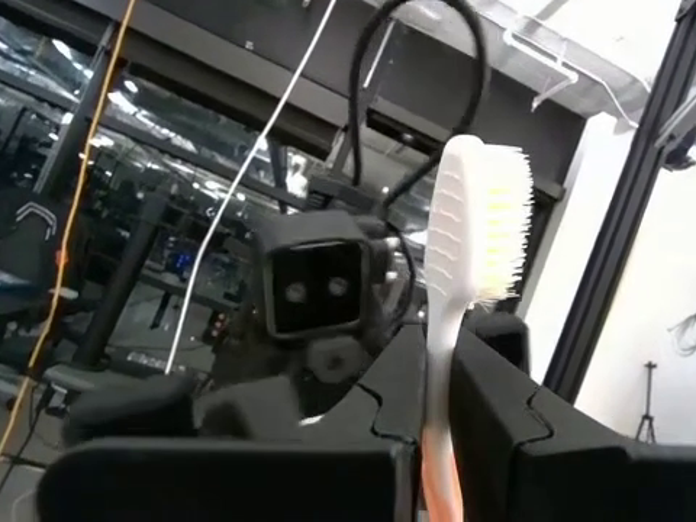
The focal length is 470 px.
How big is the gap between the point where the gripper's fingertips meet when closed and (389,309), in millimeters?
107

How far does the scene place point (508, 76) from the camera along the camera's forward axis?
3371 millimetres

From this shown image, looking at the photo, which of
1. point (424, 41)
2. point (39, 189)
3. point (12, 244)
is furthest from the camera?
point (424, 41)

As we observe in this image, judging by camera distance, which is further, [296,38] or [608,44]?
[296,38]

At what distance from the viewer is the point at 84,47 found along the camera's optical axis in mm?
3011

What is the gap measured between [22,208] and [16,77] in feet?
2.815

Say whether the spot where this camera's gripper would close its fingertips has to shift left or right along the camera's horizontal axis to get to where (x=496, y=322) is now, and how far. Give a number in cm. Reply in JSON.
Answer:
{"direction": "right", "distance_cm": 5.3}

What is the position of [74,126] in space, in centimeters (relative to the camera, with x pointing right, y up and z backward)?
(-164.9, 81.4, -298.5)

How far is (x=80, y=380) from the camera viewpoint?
939 millimetres

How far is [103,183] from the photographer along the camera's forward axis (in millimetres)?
3145

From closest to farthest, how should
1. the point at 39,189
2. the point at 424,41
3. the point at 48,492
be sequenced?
the point at 48,492 < the point at 39,189 < the point at 424,41

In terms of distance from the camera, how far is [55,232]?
2713mm

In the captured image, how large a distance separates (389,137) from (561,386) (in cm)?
312.4

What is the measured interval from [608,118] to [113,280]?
11.741 feet

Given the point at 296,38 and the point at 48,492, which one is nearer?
the point at 48,492

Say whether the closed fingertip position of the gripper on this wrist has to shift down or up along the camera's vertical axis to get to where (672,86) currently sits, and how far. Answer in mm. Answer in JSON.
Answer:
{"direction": "up", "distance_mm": 241}

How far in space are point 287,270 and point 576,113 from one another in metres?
3.909

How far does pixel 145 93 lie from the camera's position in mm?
3160

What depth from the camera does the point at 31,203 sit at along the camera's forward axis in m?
2.818

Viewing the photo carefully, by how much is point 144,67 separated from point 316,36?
1.099 m

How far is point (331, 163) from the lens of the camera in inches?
130.75

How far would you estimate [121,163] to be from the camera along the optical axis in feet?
10.362

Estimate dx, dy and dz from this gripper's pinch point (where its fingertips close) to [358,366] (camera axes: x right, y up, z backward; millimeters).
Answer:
(-14, -28, -106)

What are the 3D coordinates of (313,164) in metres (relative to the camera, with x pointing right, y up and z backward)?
(-0.233, 0.688, -3.391)

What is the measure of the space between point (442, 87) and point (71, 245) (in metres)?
2.557

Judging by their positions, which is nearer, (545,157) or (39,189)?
(39,189)

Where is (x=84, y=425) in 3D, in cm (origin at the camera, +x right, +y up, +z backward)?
(-8.4, -5.3, -15.7)
